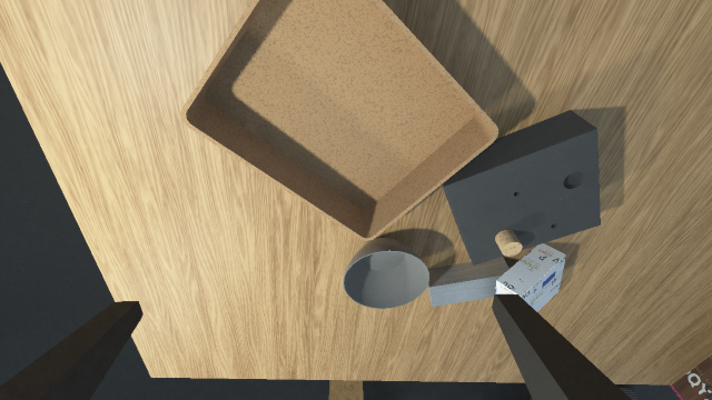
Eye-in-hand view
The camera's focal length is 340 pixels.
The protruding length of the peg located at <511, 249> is 1.8 cm.
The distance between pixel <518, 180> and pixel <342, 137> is 16.9 cm.
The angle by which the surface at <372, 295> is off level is 67 degrees.
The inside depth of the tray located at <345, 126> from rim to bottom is 4.6 cm.
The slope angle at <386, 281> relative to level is 58 degrees.
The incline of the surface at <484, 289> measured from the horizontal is 0 degrees.
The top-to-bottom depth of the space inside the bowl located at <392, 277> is 4.2 cm.
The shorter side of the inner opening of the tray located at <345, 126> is 15.5 cm.
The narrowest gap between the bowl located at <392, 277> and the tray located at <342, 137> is 2.2 cm.
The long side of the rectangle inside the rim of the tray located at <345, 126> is 19.5 cm.
